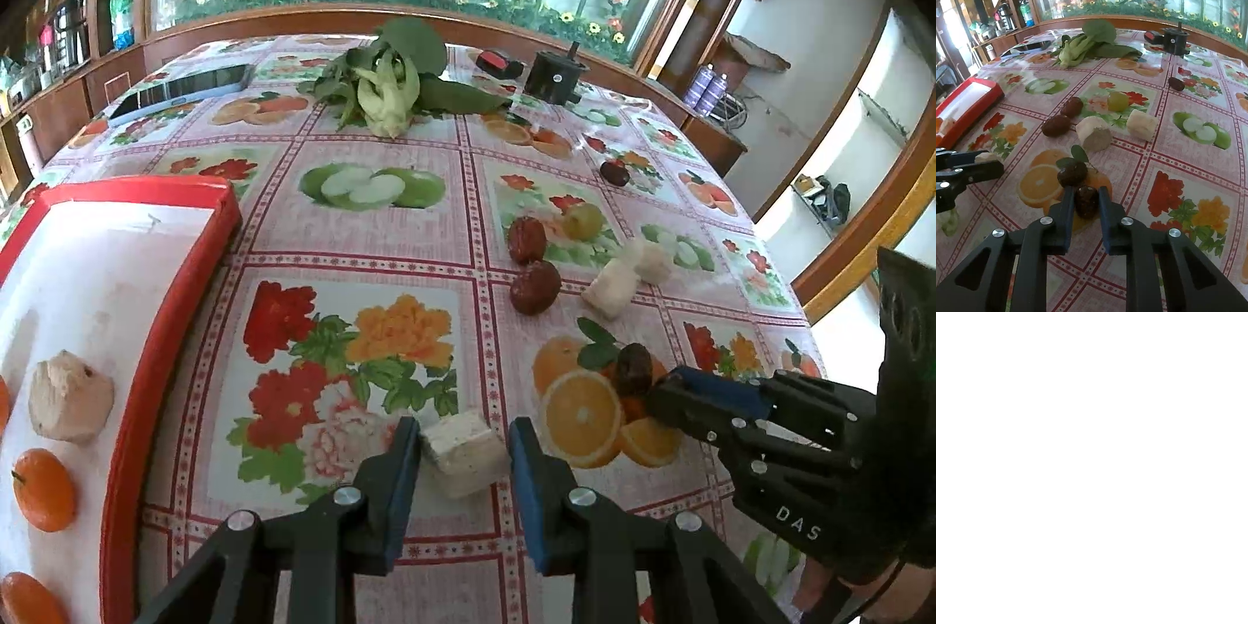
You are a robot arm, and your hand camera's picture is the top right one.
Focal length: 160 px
Does the green grape at (1118, 101) fit in 1.2cm of space side to side? Yes or no? -> No.
The green grape at (1118, 101) or the dark red date at (1086, 202), farther from camera? -> green grape
